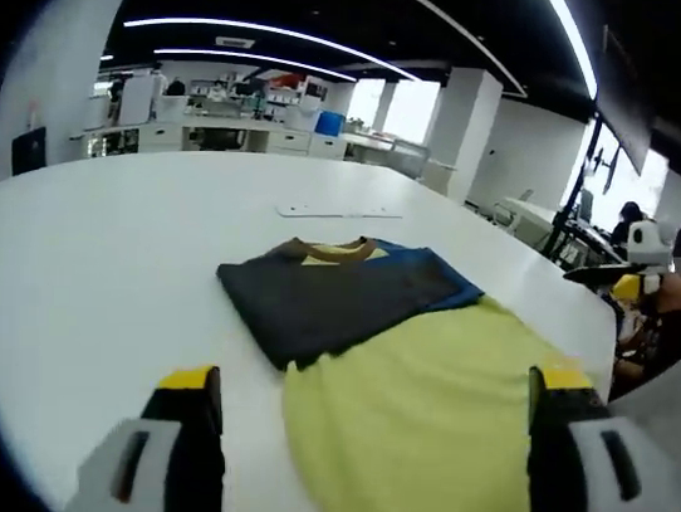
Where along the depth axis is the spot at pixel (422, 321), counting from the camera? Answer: 28.8cm
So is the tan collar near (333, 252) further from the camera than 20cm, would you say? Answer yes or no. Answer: yes
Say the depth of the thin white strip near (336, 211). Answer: 54.4cm
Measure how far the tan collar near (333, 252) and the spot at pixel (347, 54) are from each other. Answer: 657.8cm
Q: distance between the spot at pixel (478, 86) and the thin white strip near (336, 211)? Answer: 460.0cm
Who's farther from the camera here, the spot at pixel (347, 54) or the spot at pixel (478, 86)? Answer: the spot at pixel (347, 54)
